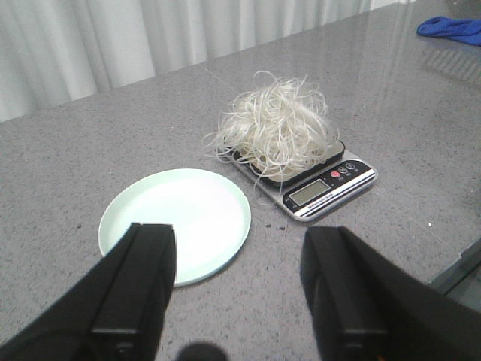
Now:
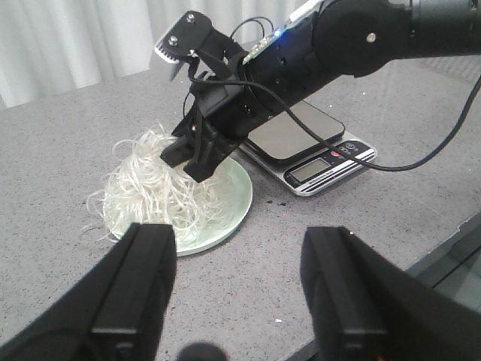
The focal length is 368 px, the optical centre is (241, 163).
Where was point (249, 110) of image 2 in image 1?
moved
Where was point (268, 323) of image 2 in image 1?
[267, 358]
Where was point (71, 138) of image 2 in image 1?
[66, 155]
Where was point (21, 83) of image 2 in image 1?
[15, 97]
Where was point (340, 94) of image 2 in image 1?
[339, 107]
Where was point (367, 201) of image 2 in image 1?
[368, 226]
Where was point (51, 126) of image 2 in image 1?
[46, 142]
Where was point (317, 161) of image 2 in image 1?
[316, 183]
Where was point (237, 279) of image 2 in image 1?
[234, 311]
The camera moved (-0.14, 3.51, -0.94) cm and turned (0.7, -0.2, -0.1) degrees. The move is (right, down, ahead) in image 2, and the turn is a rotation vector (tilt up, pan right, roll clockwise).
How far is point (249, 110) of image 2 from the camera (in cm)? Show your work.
Match in image 1: it moved, so can't triangulate
Estimated depth ≈ 33.8 cm
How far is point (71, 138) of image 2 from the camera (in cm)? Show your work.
Match in image 1: (66, 155)
Lens distortion: small
With the camera's turn undone = (66, 155) rotated by (-0.7, 0.2, 0.1) degrees = (68, 159)
Shift in y = 159 - 138 = 21 px
Pixels from centre = 159 - 163 = -4 px
Depth = (focal length * move down - pixels from centre * move ahead) / shift = (368 * 3.51 - (-4) * (-0.94)) / 21 = (1291.68 - 3.76) / 21 = 1287.92 / 21 = 61.3 cm
